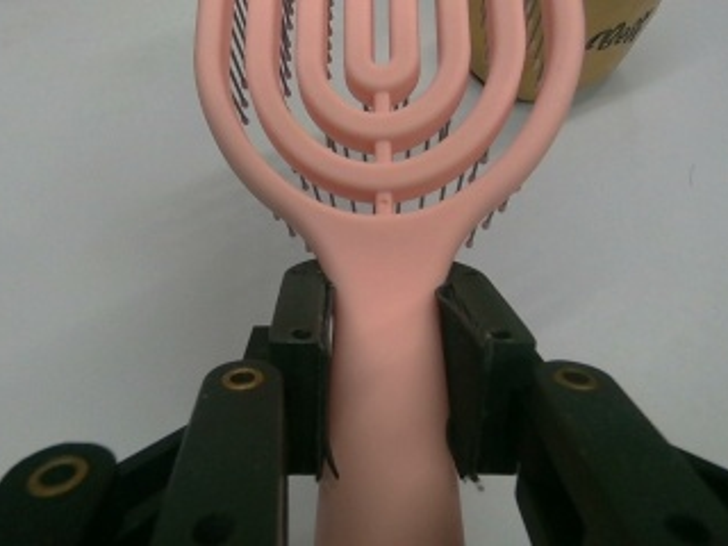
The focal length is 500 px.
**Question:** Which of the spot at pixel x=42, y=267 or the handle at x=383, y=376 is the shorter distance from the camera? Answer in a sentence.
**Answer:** Of the spot at pixel x=42, y=267 and the handle at x=383, y=376, the lower depth value goes to the handle at x=383, y=376.

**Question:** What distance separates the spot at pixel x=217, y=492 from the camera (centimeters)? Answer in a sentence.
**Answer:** In this image, the depth of the spot at pixel x=217, y=492 is roughly 5.1 cm.

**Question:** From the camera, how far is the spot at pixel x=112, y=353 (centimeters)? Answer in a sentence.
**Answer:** The estimated depth of the spot at pixel x=112, y=353 from the camera is 15.7 cm.

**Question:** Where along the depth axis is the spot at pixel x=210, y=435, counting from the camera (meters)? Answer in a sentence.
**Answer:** The spot at pixel x=210, y=435 appears at a camera distance of 0.059 m.

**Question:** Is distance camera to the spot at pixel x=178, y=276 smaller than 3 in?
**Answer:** No.

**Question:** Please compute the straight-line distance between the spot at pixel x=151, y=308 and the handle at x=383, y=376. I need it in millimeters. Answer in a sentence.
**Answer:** Between the spot at pixel x=151, y=308 and the handle at x=383, y=376, the distance is 113 mm.

